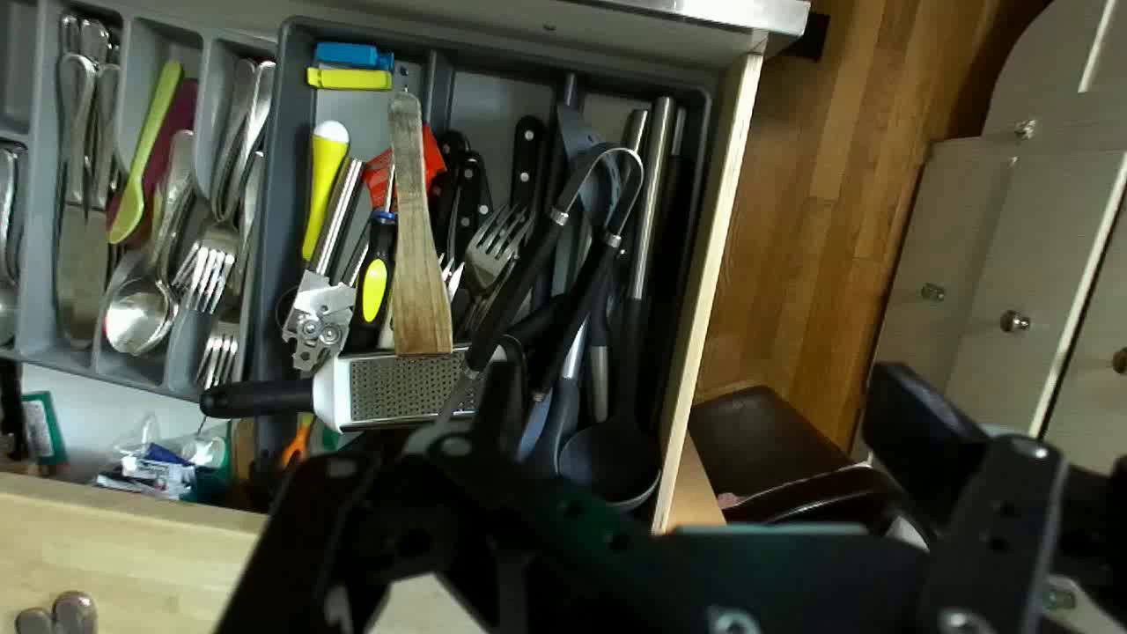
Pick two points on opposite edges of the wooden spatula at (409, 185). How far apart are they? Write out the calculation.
True span ≈ 20.6 cm
Opposite edges: (402, 93), (424, 354)
Span in pixels = √((424 − 402)² + (354 − 93)²) = 262 px
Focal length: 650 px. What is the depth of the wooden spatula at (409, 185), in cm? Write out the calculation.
Distance from the camera = focal length × true span ÷ span in pixels = 650 × 20.6 ÷ 262 = 51.1 cm
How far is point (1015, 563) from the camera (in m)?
0.081
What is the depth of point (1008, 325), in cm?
88.5
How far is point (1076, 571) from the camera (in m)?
0.114
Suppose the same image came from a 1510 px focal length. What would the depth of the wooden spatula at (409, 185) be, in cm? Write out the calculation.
Distance from the camera = focal length × true span ÷ span in pixels = 1510 × 20.6 ÷ 262 = 118.7 cm
